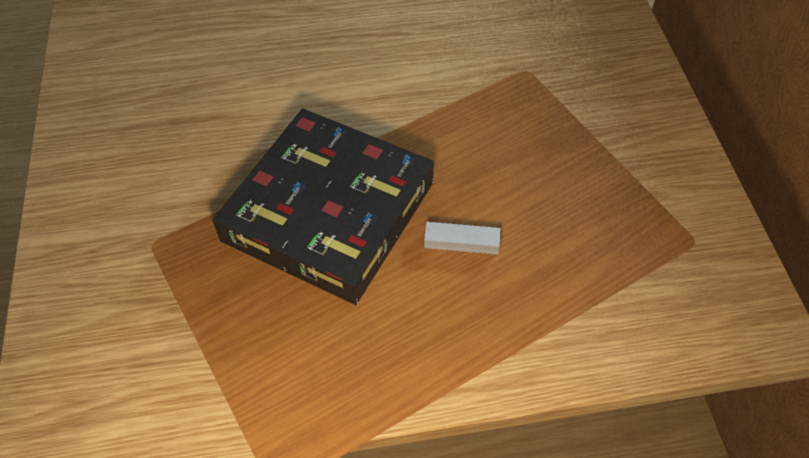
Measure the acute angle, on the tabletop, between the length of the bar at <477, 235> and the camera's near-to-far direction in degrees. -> 83°
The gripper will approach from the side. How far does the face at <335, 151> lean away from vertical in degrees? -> 90°
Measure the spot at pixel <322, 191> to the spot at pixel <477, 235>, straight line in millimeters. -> 184 millimeters
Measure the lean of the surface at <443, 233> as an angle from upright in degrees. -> 90°
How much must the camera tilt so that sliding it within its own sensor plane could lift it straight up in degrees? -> 56°
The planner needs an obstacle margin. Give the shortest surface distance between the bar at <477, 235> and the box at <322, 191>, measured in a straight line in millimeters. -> 24 millimeters
